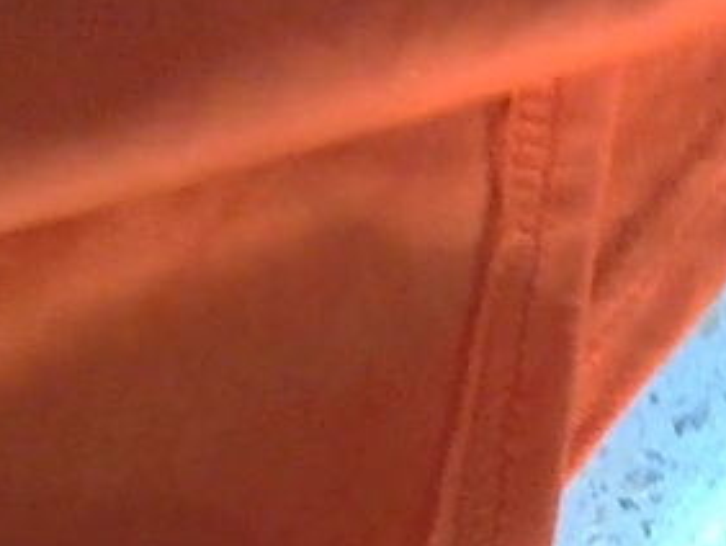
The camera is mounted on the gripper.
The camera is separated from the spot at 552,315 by 14 cm.
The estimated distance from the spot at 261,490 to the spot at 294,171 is 5 cm.
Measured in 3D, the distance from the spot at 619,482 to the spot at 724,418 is 2 cm.
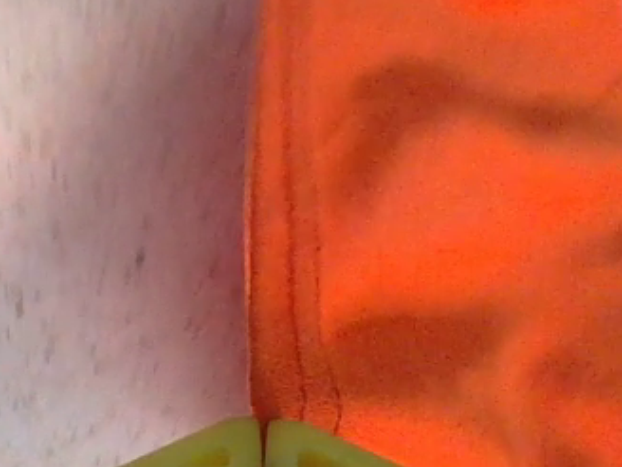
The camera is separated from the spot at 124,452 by 25 cm.
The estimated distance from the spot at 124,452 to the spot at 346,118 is 14 cm.
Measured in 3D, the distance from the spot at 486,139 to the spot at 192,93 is 13 cm.
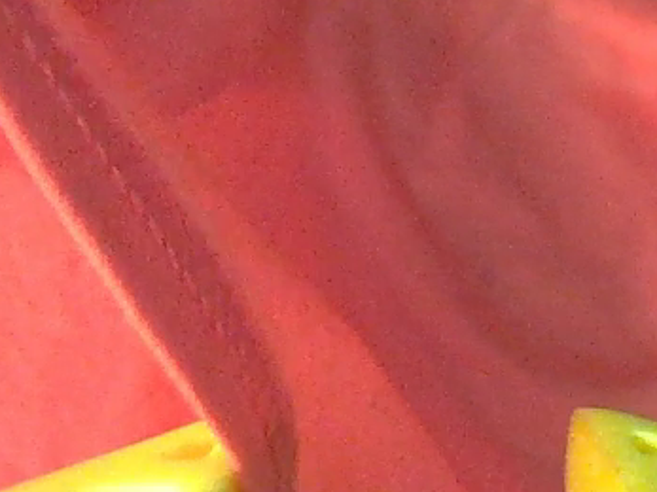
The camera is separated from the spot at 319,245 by 24 cm.
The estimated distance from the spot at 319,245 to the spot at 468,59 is 10 cm.
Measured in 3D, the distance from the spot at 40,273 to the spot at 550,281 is 16 cm.
